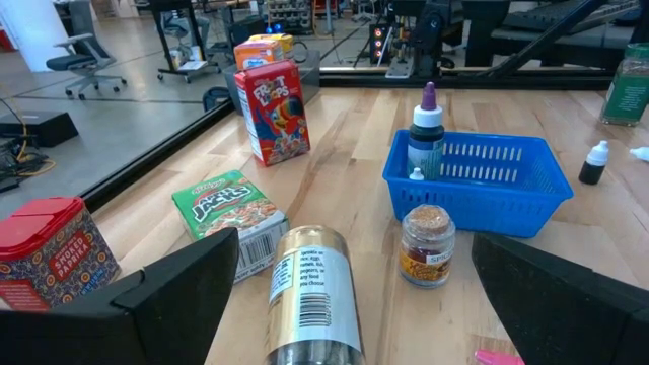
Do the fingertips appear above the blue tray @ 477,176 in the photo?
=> nope
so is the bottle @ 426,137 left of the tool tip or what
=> nope
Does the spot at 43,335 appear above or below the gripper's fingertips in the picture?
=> below
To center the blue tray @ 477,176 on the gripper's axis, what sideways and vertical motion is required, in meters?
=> 0.184 to the right, then 0.081 down
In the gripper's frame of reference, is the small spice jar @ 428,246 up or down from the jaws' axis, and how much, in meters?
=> 0.089 down
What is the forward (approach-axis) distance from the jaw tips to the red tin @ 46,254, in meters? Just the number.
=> 0.118
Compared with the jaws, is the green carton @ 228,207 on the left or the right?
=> left
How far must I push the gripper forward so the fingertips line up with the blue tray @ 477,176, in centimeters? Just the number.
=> 31.0
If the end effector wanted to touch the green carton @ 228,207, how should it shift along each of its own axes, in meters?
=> 0.116 to the left, then 0.087 down, then 0.224 forward
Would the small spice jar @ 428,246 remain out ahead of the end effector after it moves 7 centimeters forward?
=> yep
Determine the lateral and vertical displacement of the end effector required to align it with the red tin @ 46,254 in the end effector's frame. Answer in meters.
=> 0.226 to the left, then 0.080 down
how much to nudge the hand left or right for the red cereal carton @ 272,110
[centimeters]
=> 9.2 to the left
